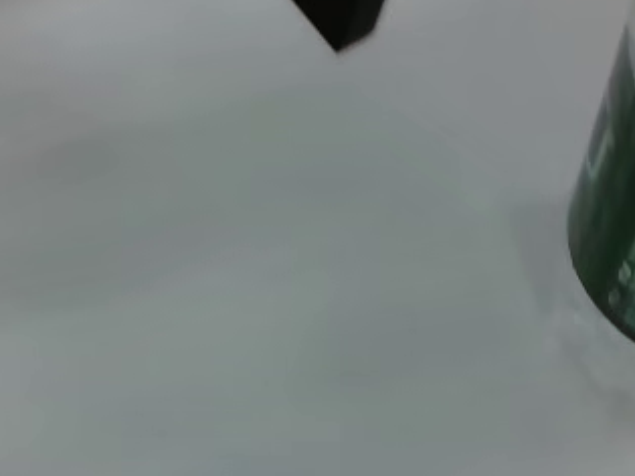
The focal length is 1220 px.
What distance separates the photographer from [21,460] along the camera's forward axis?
0.788ft

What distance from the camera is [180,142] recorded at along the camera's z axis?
28.2 centimetres

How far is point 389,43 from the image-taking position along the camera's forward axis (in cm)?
29.7

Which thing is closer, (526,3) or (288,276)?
(288,276)

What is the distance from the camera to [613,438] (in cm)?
24.2

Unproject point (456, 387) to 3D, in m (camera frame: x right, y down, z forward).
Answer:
(0.028, 0.030, 0.248)

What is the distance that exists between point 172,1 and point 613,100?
141 millimetres

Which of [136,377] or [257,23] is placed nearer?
[136,377]

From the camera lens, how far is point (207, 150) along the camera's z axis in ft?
0.921

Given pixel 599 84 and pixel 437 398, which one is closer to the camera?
pixel 437 398

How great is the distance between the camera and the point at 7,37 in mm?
300

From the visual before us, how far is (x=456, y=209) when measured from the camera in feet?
0.890

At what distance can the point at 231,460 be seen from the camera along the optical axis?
0.786ft

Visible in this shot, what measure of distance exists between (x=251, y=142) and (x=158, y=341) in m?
0.055

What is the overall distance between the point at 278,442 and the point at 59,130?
0.094 meters

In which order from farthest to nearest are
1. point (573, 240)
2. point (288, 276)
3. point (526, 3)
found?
1. point (526, 3)
2. point (288, 276)
3. point (573, 240)

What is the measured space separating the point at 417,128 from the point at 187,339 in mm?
74

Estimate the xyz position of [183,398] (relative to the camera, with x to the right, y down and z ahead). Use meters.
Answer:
(-0.027, 0.033, 0.247)

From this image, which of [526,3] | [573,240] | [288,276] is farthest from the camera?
[526,3]

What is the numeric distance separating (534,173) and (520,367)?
0.049m

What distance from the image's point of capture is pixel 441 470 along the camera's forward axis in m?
0.238

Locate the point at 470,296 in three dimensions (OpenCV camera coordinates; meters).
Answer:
(0.032, 0.012, 0.259)

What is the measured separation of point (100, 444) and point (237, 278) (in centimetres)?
4.7
